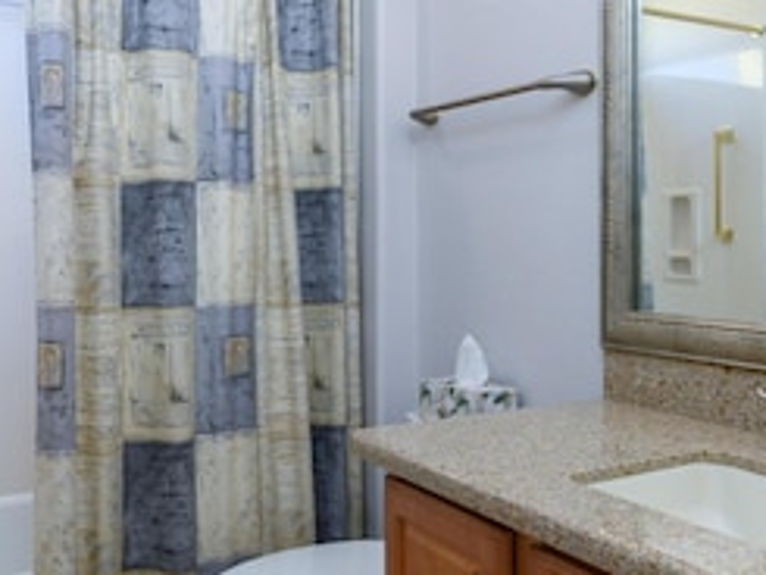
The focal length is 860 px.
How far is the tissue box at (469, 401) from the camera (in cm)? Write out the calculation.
Edges: (417, 401), (520, 391)
True span ≈ 24.0 cm
Span in the image = sqrt((520 - 417)^2 + (401 - 391)^2) = 103 px
Distance from the camera = focal length * true span / span in the image = 860 * 24.0 / 103 = 200.4 cm
